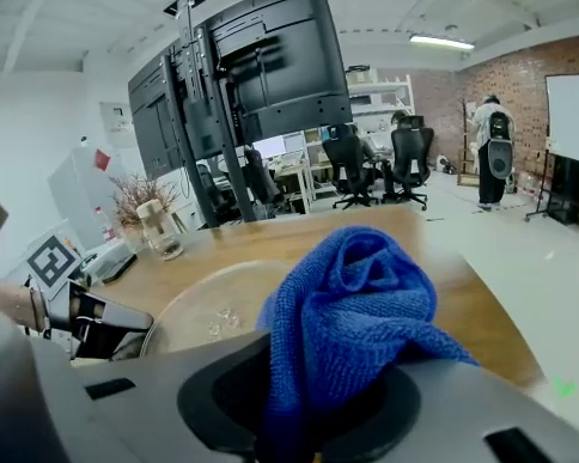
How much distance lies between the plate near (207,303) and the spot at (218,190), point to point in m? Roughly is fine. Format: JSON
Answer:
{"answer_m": 2.78}
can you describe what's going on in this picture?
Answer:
a gripper is holding up a bunched blue cloth over a wooden table, with a round clear plate and another robot gripper off to the left. behind the table there are big black screens seen from the back, some office chairs and shelves. a person is standing farther back in the room near a brick wall.
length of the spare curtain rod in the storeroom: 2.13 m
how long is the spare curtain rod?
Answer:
the spare curtain rod is 2.13 m long.
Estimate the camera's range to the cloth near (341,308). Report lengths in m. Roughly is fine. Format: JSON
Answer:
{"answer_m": 0.09}
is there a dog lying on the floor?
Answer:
no, no dog in sight
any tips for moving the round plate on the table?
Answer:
grip it by the rim and keep it level
